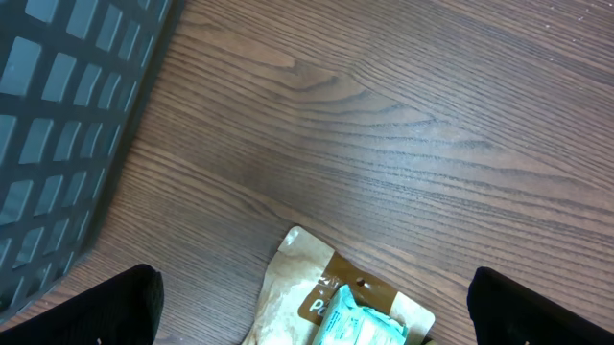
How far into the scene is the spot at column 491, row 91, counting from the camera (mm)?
The depth is 269mm.
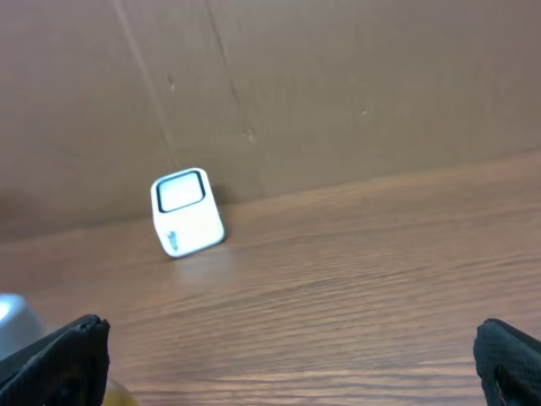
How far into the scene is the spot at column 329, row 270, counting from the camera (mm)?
The depth is 419mm.
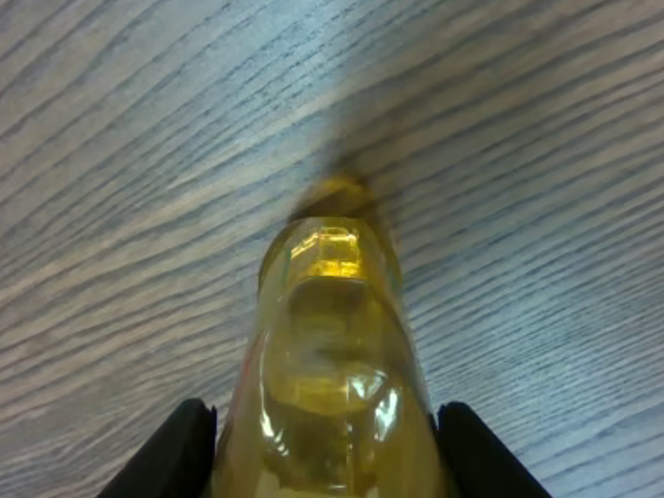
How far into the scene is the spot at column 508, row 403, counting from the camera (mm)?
The depth is 225mm.
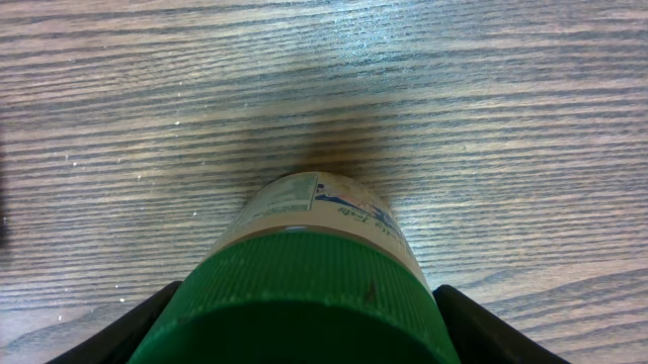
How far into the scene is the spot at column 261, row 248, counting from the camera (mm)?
The depth is 67mm.
